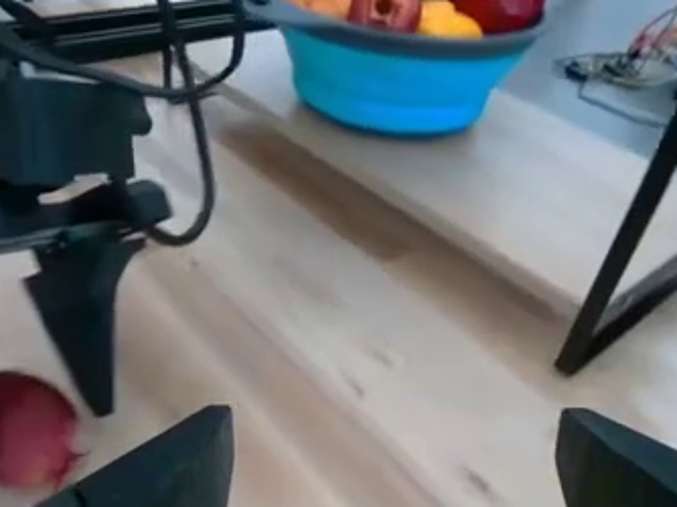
Question: Is the gripper lined up with the bowl at 384,86 to within 0.02 meters?
Answer: No

Question: Approach-axis distance from fingertips to the bowl at 384,86, please.
Answer: ~0.34 meters

